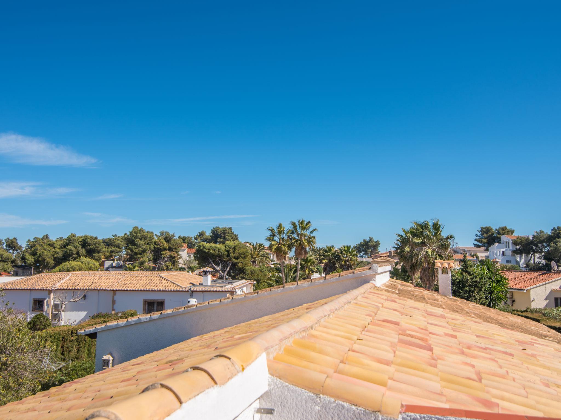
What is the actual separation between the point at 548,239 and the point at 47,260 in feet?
338

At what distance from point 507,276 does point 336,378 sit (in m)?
42.5

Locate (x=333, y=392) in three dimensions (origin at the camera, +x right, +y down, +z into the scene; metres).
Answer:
(0.33, 1.15, 2.18)

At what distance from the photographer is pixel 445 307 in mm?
8750

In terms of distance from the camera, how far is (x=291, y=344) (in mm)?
2980

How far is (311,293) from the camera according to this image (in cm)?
838

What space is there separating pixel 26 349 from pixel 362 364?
1174cm

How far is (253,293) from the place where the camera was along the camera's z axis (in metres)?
9.02

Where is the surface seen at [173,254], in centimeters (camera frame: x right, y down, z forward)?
(-2239, 928, 7275)

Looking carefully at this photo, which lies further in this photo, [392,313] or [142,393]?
[392,313]

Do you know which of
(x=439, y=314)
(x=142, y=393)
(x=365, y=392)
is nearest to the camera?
(x=142, y=393)

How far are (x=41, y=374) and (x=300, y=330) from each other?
11154mm

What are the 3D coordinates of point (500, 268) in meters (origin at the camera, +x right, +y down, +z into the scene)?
(21.15, 5.62, 33.31)

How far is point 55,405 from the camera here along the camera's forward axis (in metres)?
2.78

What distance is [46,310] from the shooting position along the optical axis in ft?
96.4

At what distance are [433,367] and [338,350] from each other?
94 centimetres

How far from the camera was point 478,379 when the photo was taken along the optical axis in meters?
3.10

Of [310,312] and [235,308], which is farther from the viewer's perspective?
[235,308]

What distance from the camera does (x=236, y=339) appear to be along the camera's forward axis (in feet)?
11.5

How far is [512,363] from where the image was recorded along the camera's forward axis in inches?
171

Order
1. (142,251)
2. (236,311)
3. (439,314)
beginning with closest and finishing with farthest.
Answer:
(439,314)
(236,311)
(142,251)

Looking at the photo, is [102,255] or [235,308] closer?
[235,308]

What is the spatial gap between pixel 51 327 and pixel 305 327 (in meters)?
24.3
